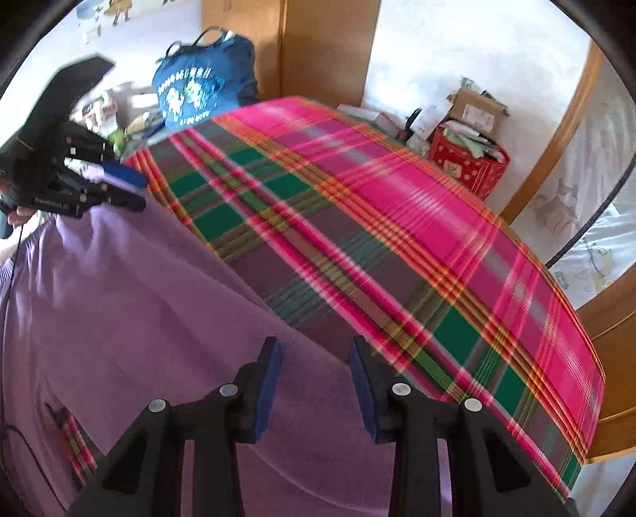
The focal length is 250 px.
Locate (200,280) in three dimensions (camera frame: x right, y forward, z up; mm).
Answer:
(-77, 151, -2)

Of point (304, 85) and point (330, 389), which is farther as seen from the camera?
point (304, 85)

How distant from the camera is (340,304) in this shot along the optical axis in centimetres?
16.5

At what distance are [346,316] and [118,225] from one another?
0.716 feet

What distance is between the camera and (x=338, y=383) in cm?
12.5

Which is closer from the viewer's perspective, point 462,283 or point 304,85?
point 462,283

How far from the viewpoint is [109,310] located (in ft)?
0.445

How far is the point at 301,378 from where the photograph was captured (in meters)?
0.125

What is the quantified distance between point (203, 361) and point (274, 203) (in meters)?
0.145

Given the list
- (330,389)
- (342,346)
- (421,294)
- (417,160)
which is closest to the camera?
(330,389)

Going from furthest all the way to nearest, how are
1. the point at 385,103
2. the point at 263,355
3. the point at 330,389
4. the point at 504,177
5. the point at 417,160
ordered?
the point at 385,103 > the point at 504,177 > the point at 417,160 > the point at 330,389 > the point at 263,355

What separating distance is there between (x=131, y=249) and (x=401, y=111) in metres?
1.293

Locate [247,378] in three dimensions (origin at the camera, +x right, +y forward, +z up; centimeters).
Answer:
(-2.5, 8.3, -3.8)

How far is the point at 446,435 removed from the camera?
0.193 ft

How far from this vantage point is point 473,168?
66.5 centimetres

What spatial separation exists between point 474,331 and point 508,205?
1066 mm

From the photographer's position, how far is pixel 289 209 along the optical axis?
206mm

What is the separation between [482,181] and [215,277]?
0.947 meters

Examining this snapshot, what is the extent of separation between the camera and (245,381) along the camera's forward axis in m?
0.081

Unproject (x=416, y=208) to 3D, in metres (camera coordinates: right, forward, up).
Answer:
(0.102, 0.223, 0.070)

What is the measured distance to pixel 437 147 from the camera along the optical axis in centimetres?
74.0

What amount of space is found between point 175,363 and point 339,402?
3.93 inches

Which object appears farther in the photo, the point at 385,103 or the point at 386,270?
the point at 385,103
